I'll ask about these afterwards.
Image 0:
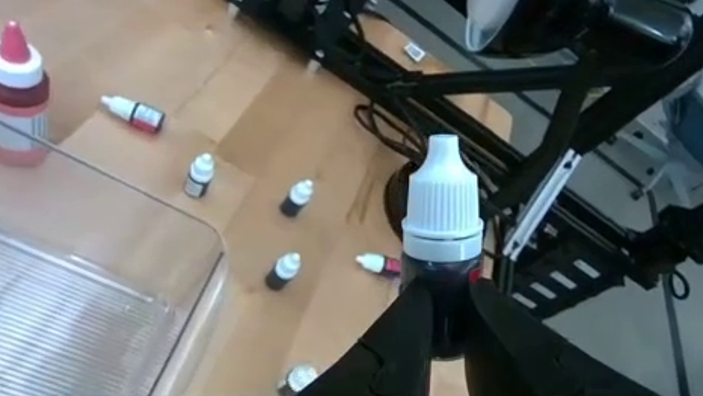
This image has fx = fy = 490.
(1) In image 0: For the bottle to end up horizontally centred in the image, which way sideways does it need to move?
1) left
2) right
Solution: 2) right
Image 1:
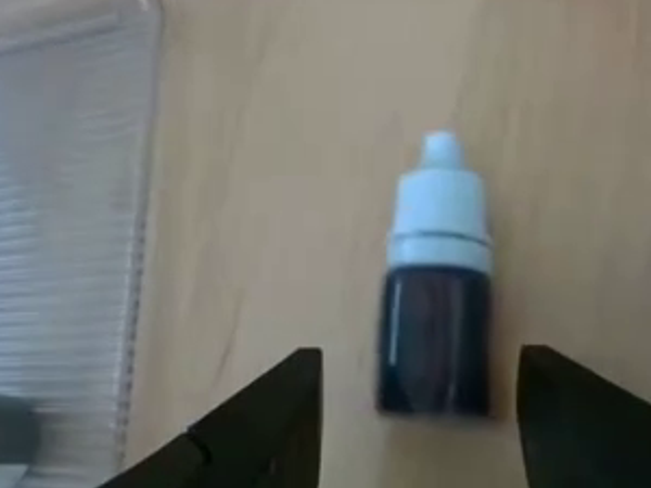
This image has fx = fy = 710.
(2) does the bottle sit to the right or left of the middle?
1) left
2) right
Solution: 2) right
